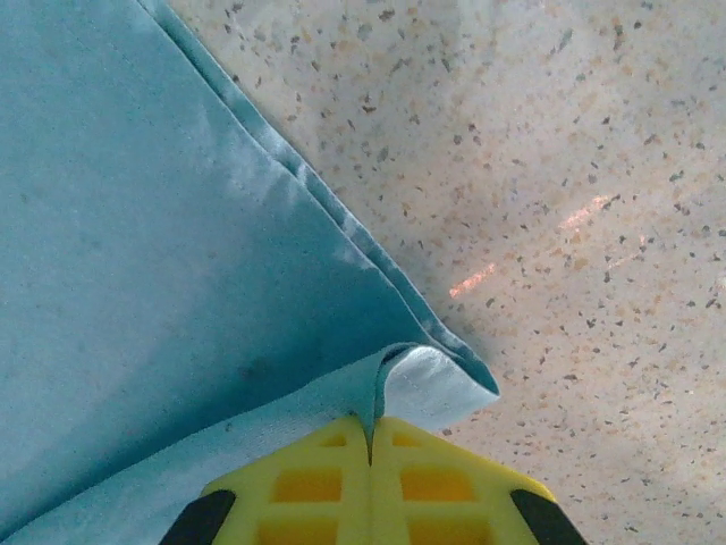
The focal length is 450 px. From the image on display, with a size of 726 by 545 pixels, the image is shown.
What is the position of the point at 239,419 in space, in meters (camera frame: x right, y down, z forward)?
(-0.041, 0.047, 0.147)

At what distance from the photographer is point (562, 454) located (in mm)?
173

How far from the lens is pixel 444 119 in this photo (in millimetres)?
119

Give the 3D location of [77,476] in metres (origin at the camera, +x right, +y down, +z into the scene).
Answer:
(-0.122, 0.084, 0.186)

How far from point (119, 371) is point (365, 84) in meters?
0.134

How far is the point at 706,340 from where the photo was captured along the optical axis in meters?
0.146

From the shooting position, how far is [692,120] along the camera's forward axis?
11.5 cm

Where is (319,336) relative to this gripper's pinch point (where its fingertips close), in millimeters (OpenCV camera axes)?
(-17, -14, 59)

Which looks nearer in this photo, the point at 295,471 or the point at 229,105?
the point at 295,471

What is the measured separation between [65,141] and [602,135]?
151 mm

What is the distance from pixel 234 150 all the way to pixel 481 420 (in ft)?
0.420

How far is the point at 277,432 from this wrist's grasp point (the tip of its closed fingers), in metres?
0.056

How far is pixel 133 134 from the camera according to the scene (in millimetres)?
125

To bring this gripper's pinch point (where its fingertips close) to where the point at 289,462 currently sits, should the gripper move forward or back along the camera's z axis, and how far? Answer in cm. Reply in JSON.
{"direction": "back", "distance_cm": 2.1}

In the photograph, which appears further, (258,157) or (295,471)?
(258,157)

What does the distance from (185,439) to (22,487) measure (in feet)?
0.290

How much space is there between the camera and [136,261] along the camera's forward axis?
14.4 centimetres

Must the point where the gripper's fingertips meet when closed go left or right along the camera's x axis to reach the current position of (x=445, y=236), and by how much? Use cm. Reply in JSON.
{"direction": "right", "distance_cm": 2.3}

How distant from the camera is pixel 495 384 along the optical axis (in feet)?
0.510

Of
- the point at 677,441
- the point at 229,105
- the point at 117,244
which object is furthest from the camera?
the point at 677,441

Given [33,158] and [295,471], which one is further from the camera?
[33,158]

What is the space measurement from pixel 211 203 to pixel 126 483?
0.120 meters

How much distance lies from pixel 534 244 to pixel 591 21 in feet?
0.194

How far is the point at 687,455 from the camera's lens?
6.67 inches

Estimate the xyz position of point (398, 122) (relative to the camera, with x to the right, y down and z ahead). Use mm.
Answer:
(9, -42, 120)

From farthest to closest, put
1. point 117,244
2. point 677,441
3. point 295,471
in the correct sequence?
point 677,441 → point 117,244 → point 295,471

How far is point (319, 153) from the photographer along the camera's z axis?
0.411ft
